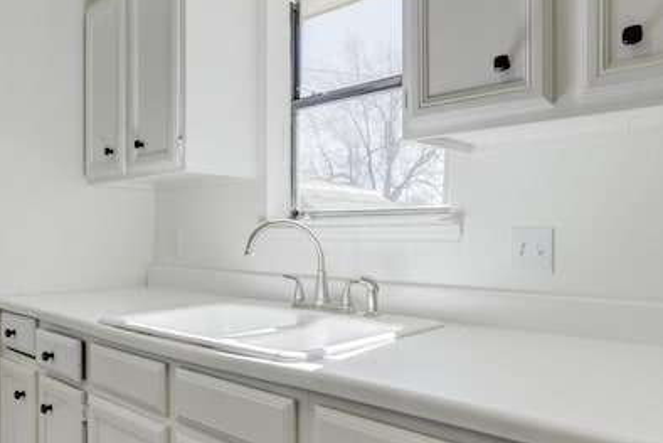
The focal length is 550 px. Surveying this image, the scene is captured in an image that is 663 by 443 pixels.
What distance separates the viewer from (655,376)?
0.93 m

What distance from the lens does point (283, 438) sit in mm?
1082

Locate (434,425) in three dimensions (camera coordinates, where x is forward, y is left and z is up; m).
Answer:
(0.87, -0.17, -0.33)

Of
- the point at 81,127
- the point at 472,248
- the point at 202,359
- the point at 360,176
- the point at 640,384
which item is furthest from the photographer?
the point at 81,127

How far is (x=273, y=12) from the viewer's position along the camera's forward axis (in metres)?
2.18

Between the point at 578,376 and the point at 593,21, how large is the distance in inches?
25.1

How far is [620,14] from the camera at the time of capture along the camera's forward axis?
3.17 feet

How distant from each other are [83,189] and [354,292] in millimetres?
1403

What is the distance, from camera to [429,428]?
875 mm

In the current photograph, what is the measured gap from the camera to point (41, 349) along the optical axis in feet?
6.21

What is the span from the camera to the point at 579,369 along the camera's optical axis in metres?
0.99

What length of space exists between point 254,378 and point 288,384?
11 centimetres

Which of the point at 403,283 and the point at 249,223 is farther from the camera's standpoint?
the point at 249,223

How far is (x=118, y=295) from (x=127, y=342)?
2.89 feet

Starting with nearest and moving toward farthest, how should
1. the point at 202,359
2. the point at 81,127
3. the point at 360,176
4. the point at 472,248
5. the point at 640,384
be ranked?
the point at 640,384 < the point at 202,359 < the point at 472,248 < the point at 360,176 < the point at 81,127

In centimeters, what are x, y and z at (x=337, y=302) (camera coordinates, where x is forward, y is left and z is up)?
(179, -2, -26)

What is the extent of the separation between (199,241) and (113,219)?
432 mm

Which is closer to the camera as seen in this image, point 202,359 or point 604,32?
point 604,32

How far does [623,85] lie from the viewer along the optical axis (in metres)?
0.96

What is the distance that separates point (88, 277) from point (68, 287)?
0.09 metres

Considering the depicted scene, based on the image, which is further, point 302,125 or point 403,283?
point 302,125

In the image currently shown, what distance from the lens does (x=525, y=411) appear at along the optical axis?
30.0 inches

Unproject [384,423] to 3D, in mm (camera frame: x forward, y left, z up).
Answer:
(929, -91, -344)
